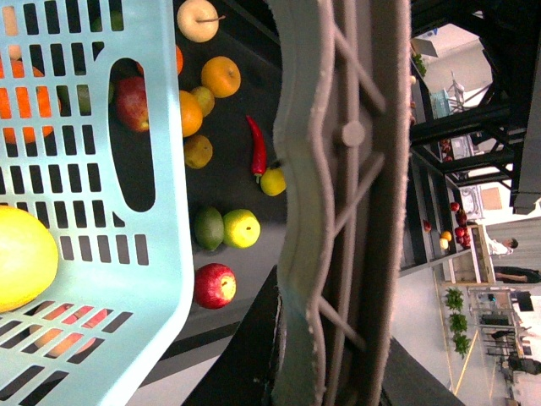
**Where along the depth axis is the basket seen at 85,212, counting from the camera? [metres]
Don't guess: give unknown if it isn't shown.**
0.241

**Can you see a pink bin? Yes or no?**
No

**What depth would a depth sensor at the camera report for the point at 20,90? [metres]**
0.230

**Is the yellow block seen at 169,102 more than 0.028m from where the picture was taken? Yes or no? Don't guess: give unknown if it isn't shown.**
unknown

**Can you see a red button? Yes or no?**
No

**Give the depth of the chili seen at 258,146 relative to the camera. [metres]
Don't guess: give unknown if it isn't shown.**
0.786

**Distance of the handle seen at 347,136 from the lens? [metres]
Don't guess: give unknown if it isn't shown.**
0.064

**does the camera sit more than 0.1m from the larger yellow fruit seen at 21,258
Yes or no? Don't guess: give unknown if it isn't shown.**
Yes

